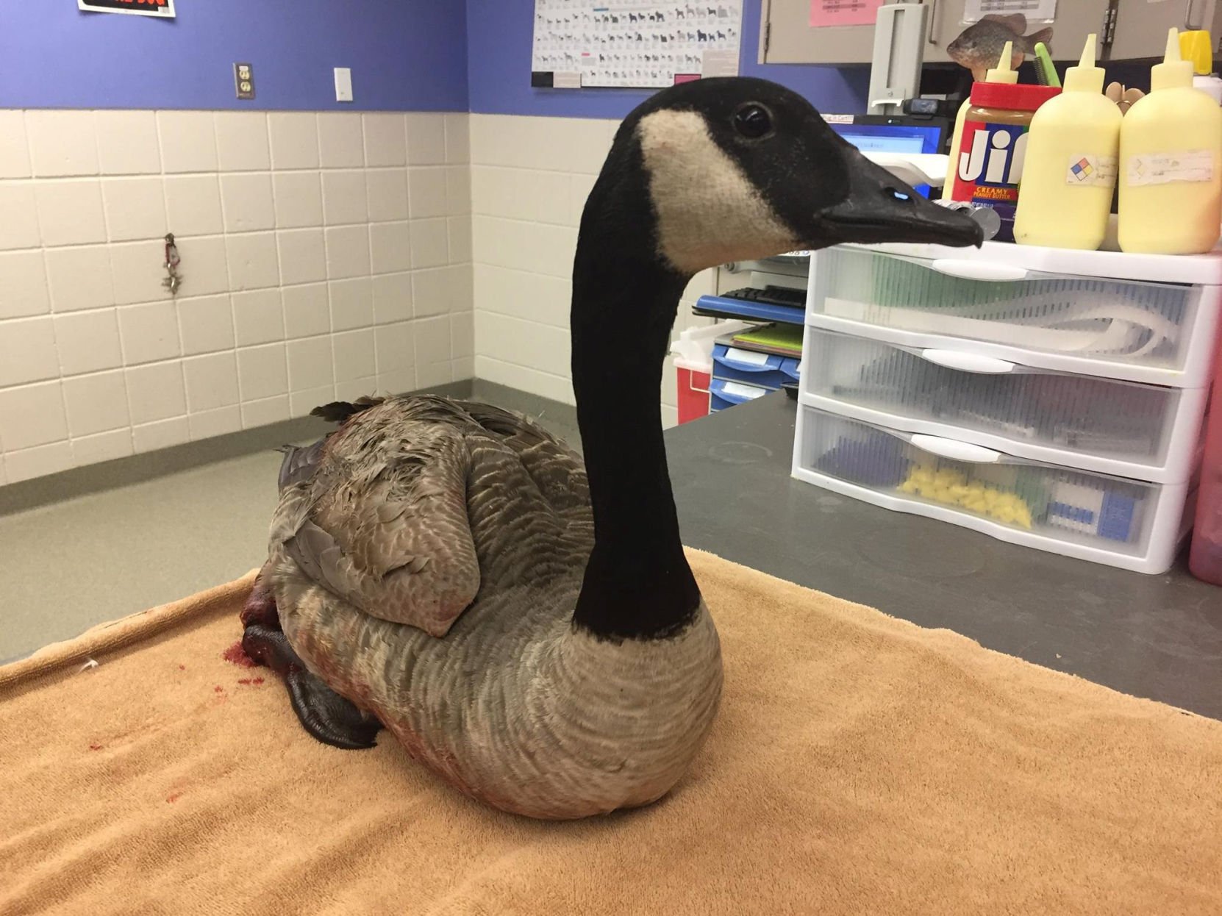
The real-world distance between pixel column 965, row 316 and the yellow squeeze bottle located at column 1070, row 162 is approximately 16.2 centimeters.
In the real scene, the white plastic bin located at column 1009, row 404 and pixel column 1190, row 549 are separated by 20.3 centimeters, point to point.
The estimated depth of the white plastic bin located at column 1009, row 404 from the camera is 118.1 centimeters.
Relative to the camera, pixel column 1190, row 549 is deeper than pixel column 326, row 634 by 17.2 centimeters.
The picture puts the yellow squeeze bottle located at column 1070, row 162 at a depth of 109.0 centimeters.
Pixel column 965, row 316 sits 117.6 centimeters from the camera.
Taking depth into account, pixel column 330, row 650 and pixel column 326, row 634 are 1.3 centimeters apart.
